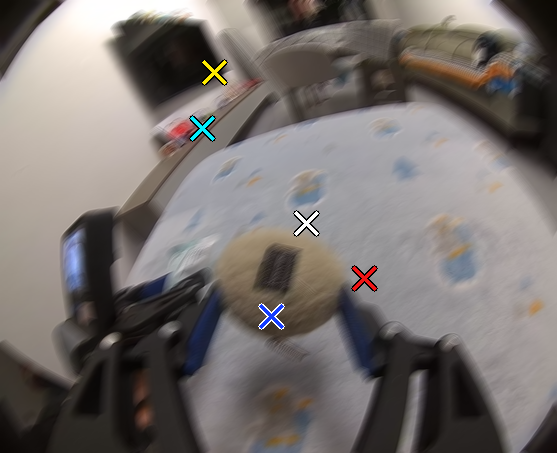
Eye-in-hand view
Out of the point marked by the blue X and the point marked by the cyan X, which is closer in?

the point marked by the blue X

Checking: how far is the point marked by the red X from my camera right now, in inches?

7.4 inches

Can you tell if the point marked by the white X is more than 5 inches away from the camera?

yes

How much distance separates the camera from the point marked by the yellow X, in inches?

66.3 inches

